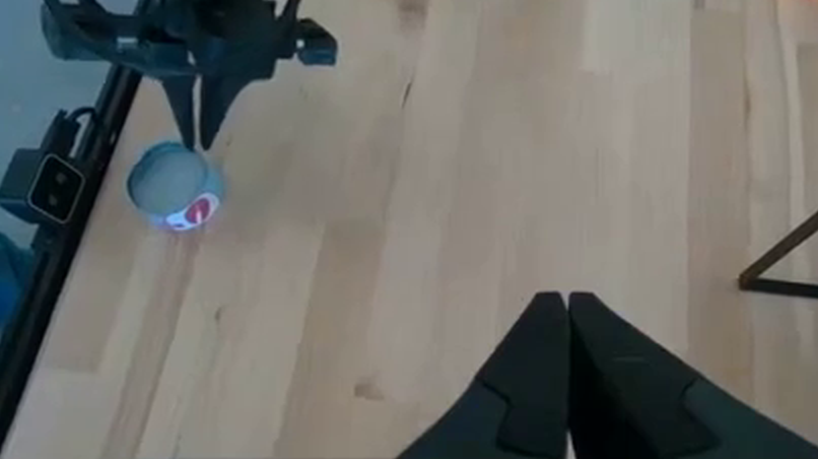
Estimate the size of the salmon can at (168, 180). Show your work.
Actual span ≈ 6.9 cm
Edges: (143, 155), (207, 219)
Span in the image = √((207 − 143)² + (219 − 155)²) = 91 px
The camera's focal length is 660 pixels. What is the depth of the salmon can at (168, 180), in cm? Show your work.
Distance = focal length × actual span ÷ span in the image = 660 × 6.9 ÷ 91 = 50.0 cm
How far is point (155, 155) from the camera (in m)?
0.510
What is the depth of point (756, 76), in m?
0.575
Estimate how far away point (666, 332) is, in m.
0.489
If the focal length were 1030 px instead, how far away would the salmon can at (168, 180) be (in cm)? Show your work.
Distance = focal length × actual span ÷ span in the image = 1030 × 6.9 ÷ 91 = 78.1 cm
